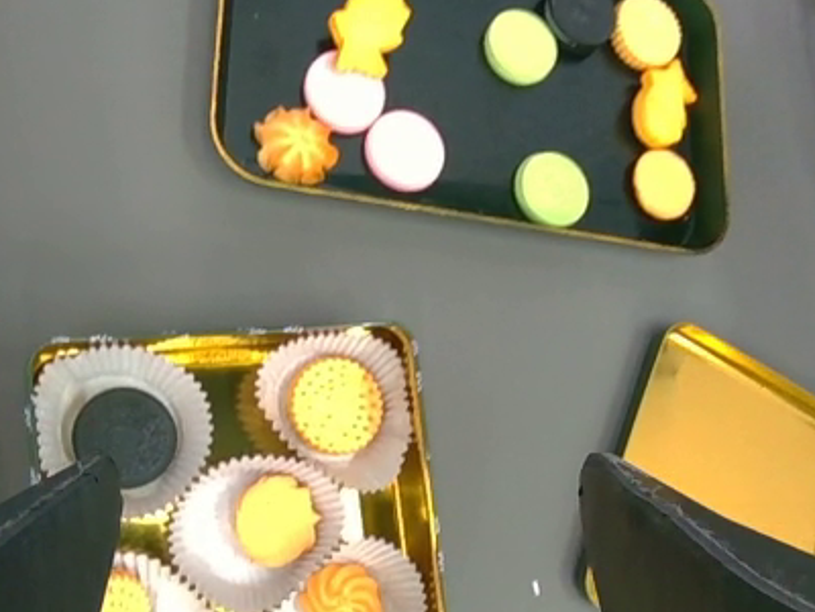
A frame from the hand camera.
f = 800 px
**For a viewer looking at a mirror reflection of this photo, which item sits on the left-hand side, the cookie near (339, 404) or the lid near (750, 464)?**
The lid.

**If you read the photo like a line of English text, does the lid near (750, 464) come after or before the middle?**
After.

